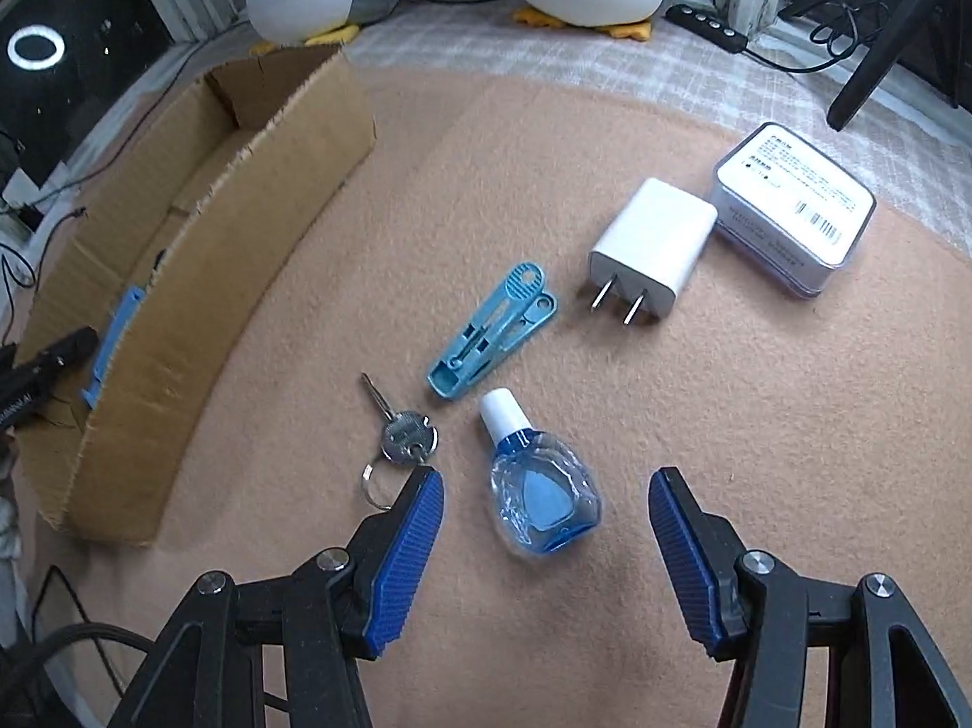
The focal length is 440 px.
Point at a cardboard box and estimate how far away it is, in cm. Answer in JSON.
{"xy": [221, 185], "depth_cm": 12.3}
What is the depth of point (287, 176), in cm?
15.7
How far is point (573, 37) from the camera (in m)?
0.25
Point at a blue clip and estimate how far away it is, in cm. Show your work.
Location: (520, 303)
Edges: (434, 390), (544, 280)
Apparent span = sqrt((544 - 434)**2 + (390 - 280)**2) = 156 px
True span ~ 5.5 cm
Distance = focal length * true span / apparent span = 440 * 5.5 / 156 = 15.5 cm
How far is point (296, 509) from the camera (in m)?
0.14
